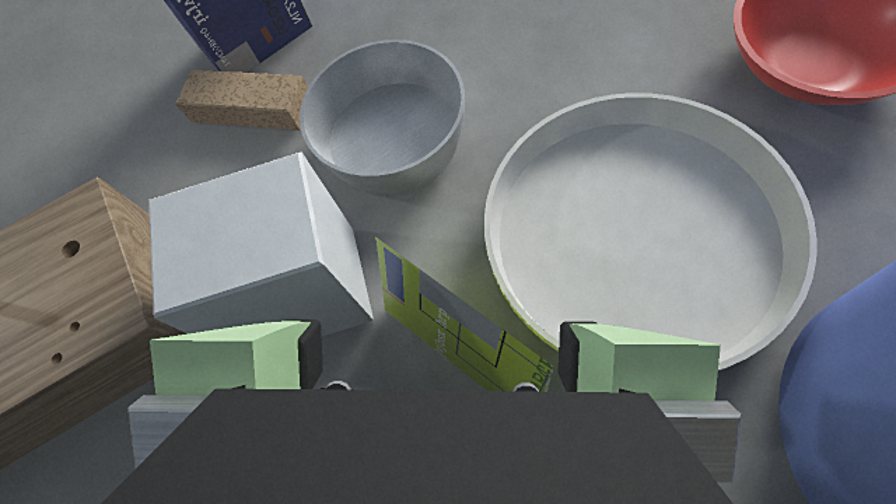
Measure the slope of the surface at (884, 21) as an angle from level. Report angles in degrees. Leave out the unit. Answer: 51
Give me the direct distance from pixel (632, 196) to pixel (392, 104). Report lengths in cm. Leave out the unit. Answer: 12.2
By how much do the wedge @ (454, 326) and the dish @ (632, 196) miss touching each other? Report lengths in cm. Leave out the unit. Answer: 1.3
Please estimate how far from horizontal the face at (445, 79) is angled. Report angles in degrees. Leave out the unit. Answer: 79
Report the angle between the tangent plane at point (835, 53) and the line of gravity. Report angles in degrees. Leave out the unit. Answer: 90
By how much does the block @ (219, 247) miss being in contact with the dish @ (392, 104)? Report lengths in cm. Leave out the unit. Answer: 1.4
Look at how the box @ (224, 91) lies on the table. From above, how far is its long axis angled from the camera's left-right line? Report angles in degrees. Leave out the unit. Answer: 10
